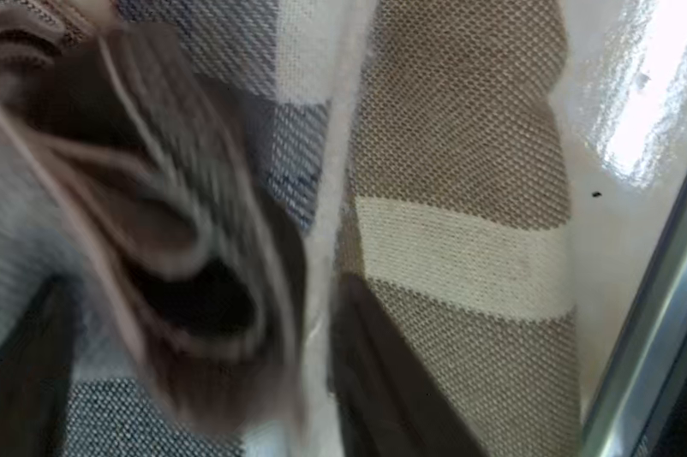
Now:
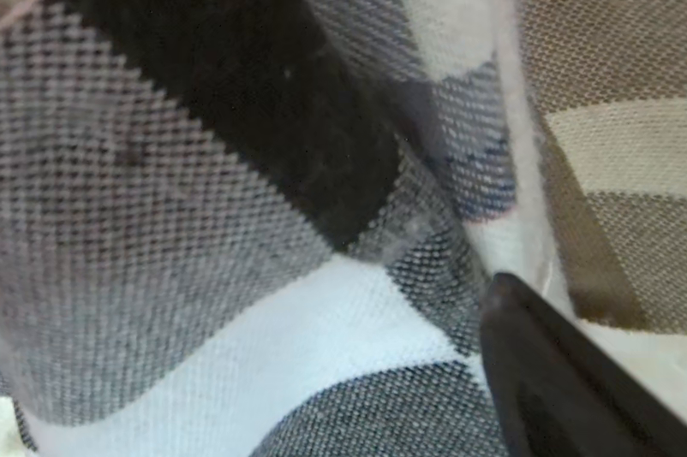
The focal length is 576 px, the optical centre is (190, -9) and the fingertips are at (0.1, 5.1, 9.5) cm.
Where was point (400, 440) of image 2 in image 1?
[146, 419]
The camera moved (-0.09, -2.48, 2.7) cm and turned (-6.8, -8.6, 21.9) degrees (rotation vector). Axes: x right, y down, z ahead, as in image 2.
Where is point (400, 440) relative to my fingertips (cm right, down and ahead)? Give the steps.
Same point in image 1: (146, 419)
Lens distortion: small
With the camera's turn undone = (146, 419) rotated by (6.8, 8.6, -21.9) degrees = (372, 300)
Shift in y = 300 - 440 = -140 px
Pixels from centre = 300 - (-9) = 309 px
Depth = (focal length * move down - pixels from centre * move ahead) / shift = (576 * (-2.48) - 309 * 2.7) / (-140) = (-1428.48 - 834.3) / (-140) = -2262.78 / (-140) = 16.2 cm
Right of the camera: about 5.9 cm
Down from the camera: about 11.8 cm
Offset = (right, down, depth) - fingertips = (5.9, 11.8, 16.2) - (0.1, 5.1, 9.5) = (5.8, 6.7, 6.7) cm
Is that point where the fingertips would close? no
